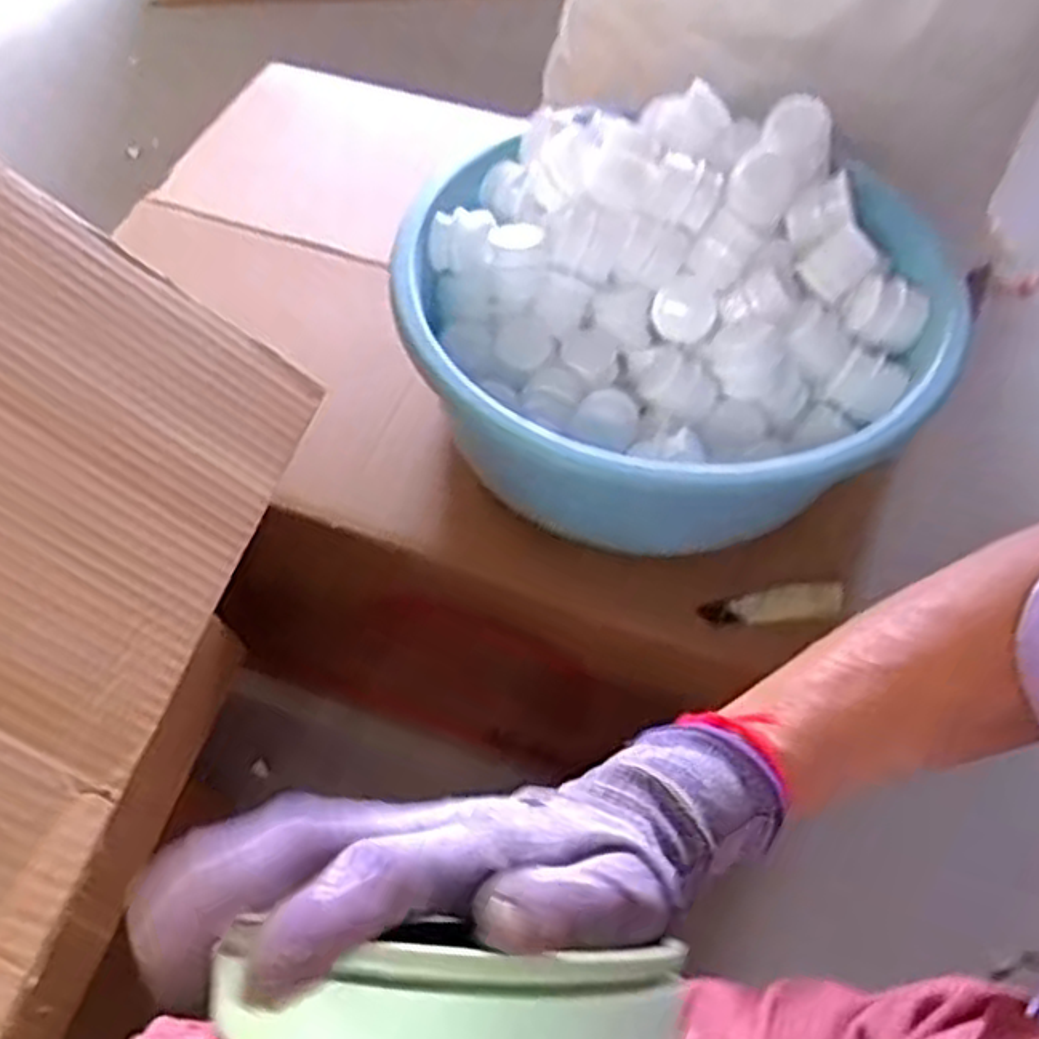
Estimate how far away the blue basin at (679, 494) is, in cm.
71.4
